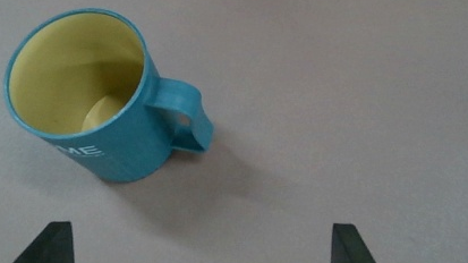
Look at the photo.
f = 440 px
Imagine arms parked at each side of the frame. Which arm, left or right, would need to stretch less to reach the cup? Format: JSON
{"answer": "left"}

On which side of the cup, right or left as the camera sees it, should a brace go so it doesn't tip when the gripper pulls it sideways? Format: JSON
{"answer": "right"}

